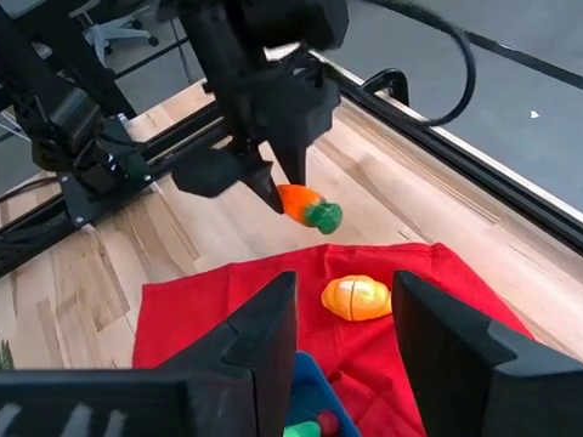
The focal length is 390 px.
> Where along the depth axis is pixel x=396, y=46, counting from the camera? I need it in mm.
Approximately 2185 millimeters.
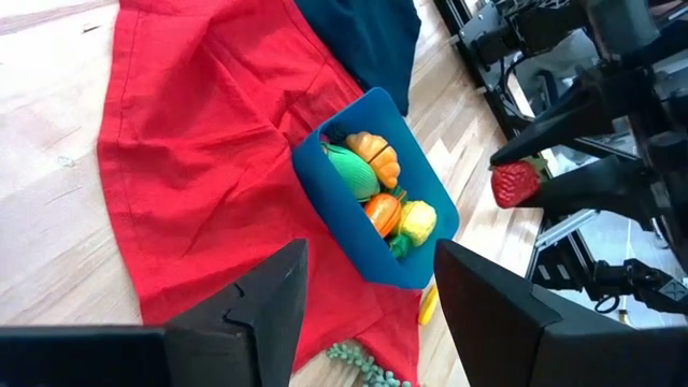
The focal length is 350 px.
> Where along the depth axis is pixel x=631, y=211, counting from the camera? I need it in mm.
Approximately 221 millimeters.
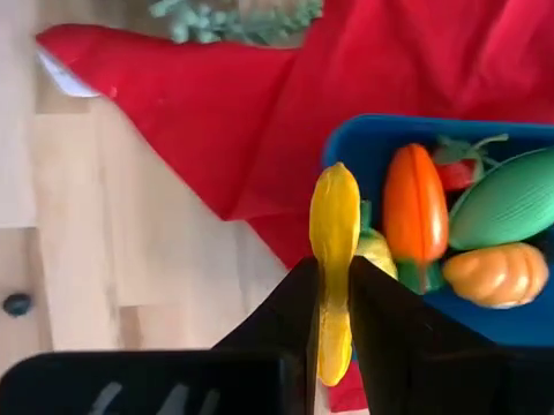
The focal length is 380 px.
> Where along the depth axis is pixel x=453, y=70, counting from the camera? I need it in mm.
Approximately 234 millimeters.
